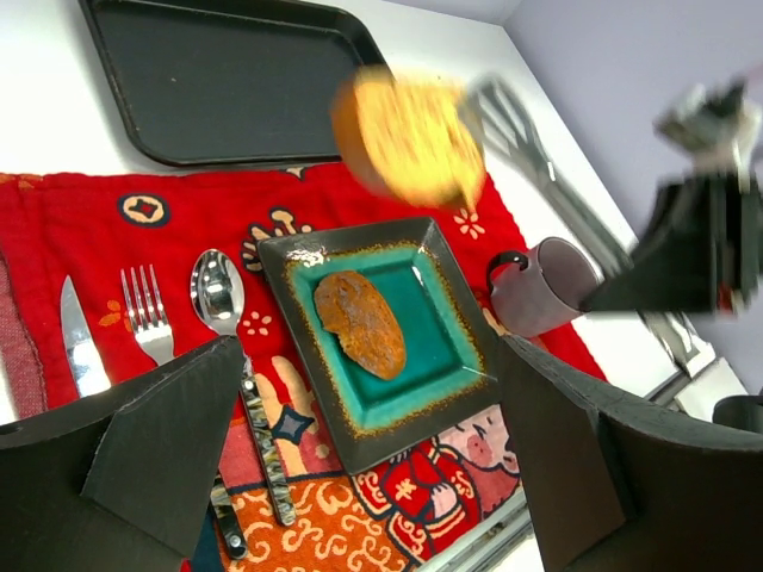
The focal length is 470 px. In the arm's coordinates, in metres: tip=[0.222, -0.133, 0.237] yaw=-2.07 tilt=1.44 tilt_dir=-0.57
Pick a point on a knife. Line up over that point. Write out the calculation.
Knife: at (84, 356)
Where the gripper would land: (223, 461)
Error right in the picture ≈ -0.102 m
Error up in the picture ≈ 0.057 m
Picture right, in the arm's axes = (cos(yaw), sin(yaw)) = (cos(-2.07), sin(-2.07)) = (-0.479, -0.878)
Picture up, in the arm's axes = (-sin(yaw), cos(yaw)) = (0.878, -0.479)
Move = error right × picture right + error up × picture up = -0.102 × (-0.479, -0.878) + 0.057 × (0.878, -0.479) = (0.099, 0.062) m
Goal = tip + move = (0.222, -0.133) + (0.099, 0.062) = (0.321, -0.071) m
Length of the move = √(0.099² + 0.062²) = 0.117 m
Lined up before the move (within 0.02 m)? 0.117 ≥ 0.02, so no
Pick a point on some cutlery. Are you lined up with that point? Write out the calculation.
Cutlery: at (216, 279)
Where the gripper would land: (223, 461)
Error right in the picture ≈ -0.031 m
Error up in the picture ≈ 0.129 m
Picture right, in the arm's axes = (cos(yaw), sin(yaw)) = (cos(-2.07), sin(-2.07)) = (-0.479, -0.878)
Picture up, in the arm's axes = (-sin(yaw), cos(yaw)) = (0.878, -0.479)
Move = error right × picture right + error up × picture up = -0.031 × (-0.479, -0.878) + 0.129 × (0.878, -0.479) = (0.128, -0.035) m
Goal = tip + move = (0.222, -0.133) + (0.128, -0.035) = (0.350, -0.168) m
Length of the move = √(0.128² + (-0.035)²) = 0.133 m
Lined up (within 0.02 m)? 0.133 ≥ 0.02, so no
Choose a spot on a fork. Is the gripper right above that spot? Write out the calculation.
Fork: at (152, 330)
Where the gripper would land: (223, 461)
Error right in the picture ≈ -0.066 m
Error up in the picture ≈ 0.085 m
Picture right, in the arm's axes = (cos(yaw), sin(yaw)) = (cos(-2.07), sin(-2.07)) = (-0.479, -0.878)
Picture up, in the arm's axes = (-sin(yaw), cos(yaw)) = (0.878, -0.479)
Move = error right × picture right + error up × picture up = -0.066 × (-0.479, -0.878) + 0.085 × (0.878, -0.479) = (0.106, 0.017) m
Goal = tip + move = (0.222, -0.133) + (0.106, 0.017) = (0.328, -0.116) m
Length of the move = √(0.106² + 0.017²) = 0.107 m
Lined up (within 0.02 m)? 0.107 ≥ 0.02, so no
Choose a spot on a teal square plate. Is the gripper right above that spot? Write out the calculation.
Teal square plate: at (377, 417)
Where the gripper would land: (223, 461)
Error right in the picture ≈ 0.115 m
Error up in the picture ≈ 0.043 m
Picture right, in the arm's axes = (cos(yaw), sin(yaw)) = (cos(-2.07), sin(-2.07)) = (-0.479, -0.878)
Picture up, in the arm's axes = (-sin(yaw), cos(yaw)) = (0.878, -0.479)
Move = error right × picture right + error up × picture up = 0.115 × (-0.479, -0.878) + 0.043 × (0.878, -0.479) = (-0.017, -0.122) m
Goal = tip + move = (0.222, -0.133) + (-0.017, -0.122) = (0.205, -0.255) m
Length of the move = √((-0.017)² + (-0.122)²) = 0.123 m
Lined up (within 0.02 m)? 0.123 ≥ 0.02, so no
